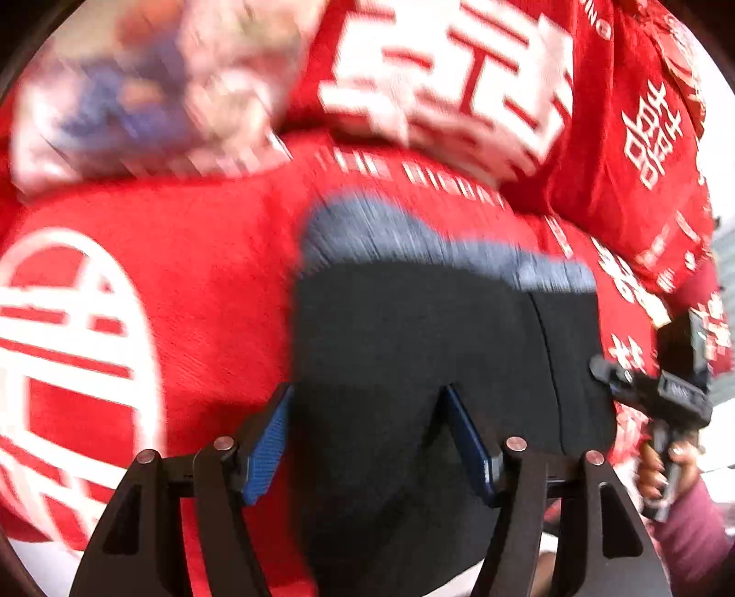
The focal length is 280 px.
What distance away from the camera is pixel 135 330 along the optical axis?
13.9cm

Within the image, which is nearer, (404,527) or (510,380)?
(404,527)

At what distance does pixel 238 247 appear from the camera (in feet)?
0.628

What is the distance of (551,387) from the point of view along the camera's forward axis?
0.161 m

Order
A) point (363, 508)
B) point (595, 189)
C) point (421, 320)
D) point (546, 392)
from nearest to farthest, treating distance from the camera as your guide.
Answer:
point (363, 508)
point (421, 320)
point (546, 392)
point (595, 189)

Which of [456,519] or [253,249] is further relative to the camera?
[253,249]

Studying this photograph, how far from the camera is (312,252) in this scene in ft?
0.453

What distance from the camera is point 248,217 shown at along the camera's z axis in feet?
0.678

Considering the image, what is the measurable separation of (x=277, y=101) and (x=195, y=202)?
11.8 cm

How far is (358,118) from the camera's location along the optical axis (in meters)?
0.268

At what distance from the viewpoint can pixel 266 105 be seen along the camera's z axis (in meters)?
0.198

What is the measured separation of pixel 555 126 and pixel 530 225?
7.85 inches

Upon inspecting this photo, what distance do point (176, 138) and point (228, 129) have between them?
1.86 inches

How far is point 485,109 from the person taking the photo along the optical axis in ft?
0.949

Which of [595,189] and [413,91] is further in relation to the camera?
[595,189]

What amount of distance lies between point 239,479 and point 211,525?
0.064 ft

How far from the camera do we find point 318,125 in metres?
0.272

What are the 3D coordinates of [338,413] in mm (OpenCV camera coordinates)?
(-12, 48, 112)

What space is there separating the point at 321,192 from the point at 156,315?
0.575ft

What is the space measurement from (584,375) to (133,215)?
392mm

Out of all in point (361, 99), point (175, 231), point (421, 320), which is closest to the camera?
point (421, 320)

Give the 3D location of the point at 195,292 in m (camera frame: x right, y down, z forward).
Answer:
(-0.116, -0.005, 0.166)

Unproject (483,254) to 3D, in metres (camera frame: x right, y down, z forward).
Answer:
(0.074, -0.029, 0.170)
